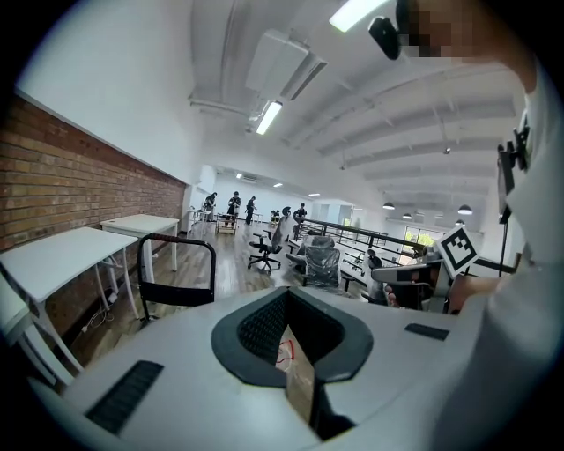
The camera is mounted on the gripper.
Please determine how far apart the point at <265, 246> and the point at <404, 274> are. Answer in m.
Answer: Roughly 2.18 m in a straight line.
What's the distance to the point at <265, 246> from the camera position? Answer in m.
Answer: It's roughly 2.25 m from the lens.
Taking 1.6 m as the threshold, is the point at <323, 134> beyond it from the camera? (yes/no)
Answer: yes
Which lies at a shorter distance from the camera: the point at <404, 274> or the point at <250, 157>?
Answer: Going with the point at <404, 274>.
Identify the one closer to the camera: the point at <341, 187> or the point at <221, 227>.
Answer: Looks like the point at <221, 227>.
